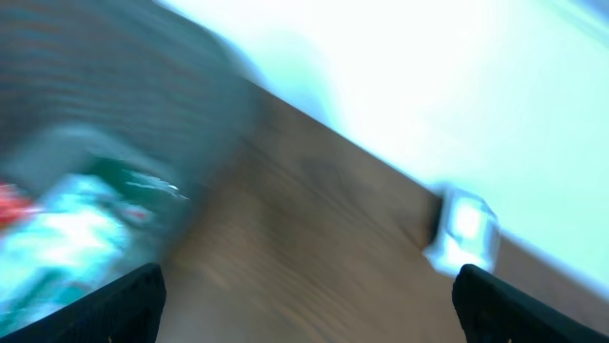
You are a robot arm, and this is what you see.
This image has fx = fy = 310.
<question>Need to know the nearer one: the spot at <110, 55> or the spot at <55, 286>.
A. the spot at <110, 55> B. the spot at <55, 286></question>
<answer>B</answer>
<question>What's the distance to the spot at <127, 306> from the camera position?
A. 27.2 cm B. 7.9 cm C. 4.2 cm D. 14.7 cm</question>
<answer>B</answer>
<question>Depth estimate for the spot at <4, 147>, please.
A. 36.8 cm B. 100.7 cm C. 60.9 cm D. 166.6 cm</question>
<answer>A</answer>
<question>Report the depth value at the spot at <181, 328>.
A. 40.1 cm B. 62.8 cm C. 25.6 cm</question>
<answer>A</answer>
